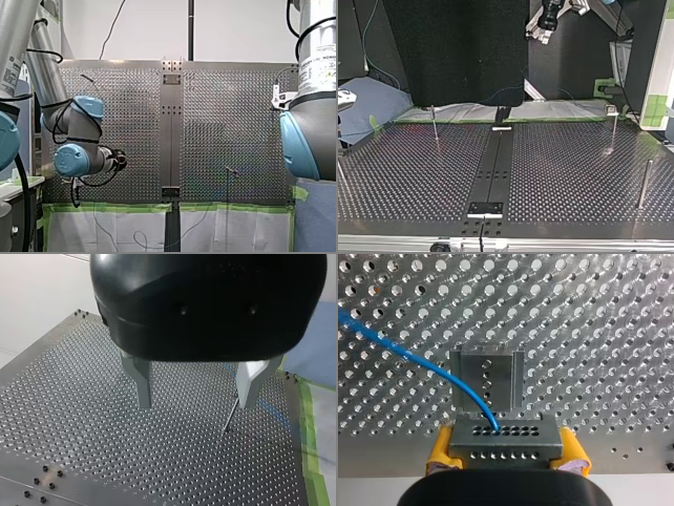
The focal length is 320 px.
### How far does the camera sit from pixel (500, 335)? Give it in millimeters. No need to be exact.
297

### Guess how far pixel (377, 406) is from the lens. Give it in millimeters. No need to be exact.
333

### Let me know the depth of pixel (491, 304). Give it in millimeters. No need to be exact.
283

